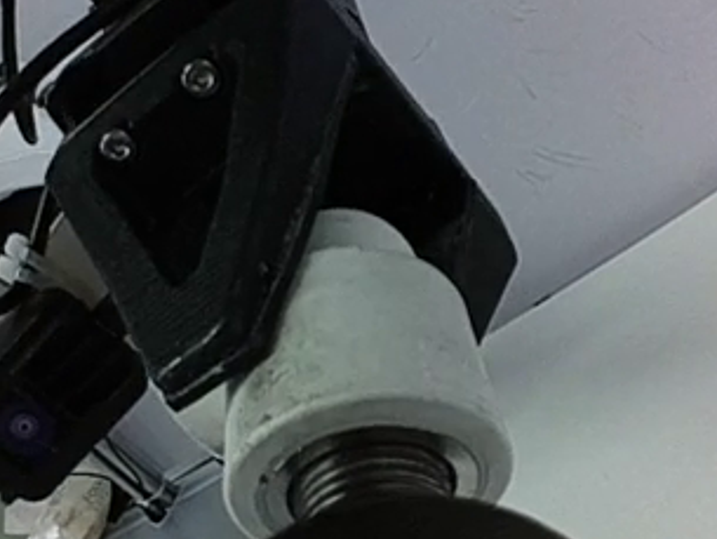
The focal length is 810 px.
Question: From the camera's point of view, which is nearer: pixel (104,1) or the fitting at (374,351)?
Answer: fitting at (374,351)

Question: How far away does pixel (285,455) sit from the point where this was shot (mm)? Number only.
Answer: 94

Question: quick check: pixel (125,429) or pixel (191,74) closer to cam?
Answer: pixel (191,74)

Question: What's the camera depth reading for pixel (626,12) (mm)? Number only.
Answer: 663

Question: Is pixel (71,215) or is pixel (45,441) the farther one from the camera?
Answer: pixel (45,441)

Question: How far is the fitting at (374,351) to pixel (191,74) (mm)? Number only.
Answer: 72

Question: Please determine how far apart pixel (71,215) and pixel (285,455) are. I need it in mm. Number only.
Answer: 71

